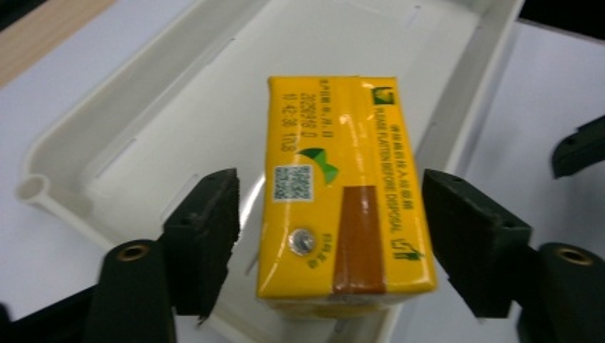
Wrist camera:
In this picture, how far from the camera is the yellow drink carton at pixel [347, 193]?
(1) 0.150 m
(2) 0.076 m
(2) 0.076 m
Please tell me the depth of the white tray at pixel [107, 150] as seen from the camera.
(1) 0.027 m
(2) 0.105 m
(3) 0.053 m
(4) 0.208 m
(4) 0.208 m
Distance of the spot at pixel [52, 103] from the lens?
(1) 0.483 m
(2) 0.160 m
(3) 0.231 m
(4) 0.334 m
(3) 0.231 m
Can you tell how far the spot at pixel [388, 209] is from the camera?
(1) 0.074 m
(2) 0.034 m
(1) 0.074 m
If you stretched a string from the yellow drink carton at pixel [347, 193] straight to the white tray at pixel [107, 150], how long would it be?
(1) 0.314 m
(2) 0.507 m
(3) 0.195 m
(3) 0.195 m
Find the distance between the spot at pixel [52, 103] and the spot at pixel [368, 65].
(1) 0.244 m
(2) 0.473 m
(1) 0.244 m
